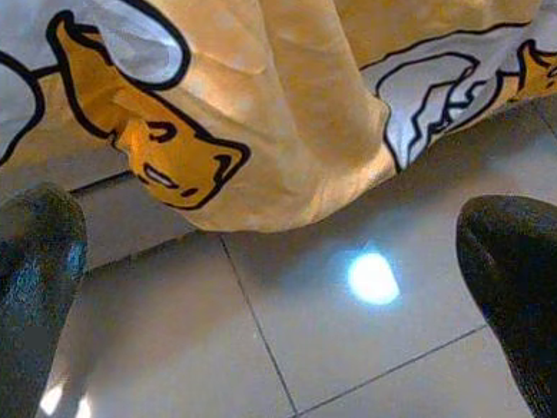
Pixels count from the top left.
**I'm wondering how far the point at (521, 148) is from the point at (112, 65). (Unit: mm) Roughly is fine.**
716 millimetres

**Check: the point at (198, 133) nearer than 260 millimetres to camera?**
no

**Which is farther from the spot the photo was taken from, the point at (156, 95) or the point at (521, 148)?**
the point at (521, 148)

**Roughly how much farther back than the point at (112, 65) is the point at (539, 16) (mm)? Roughly is fine.**
183 millimetres

**Estimate, in the real 3D scene, the distance from the point at (249, 37) to the point at (198, 133). (Unit: mm) Roughly is fine.**
65 millimetres

**How far does the camera sit from the point at (249, 37) (mm)? Roughly is fine.**
293 millimetres

**what is distance of the point at (325, 56) to the camera
(Unit: mm) Roughly is fine.**
331 millimetres

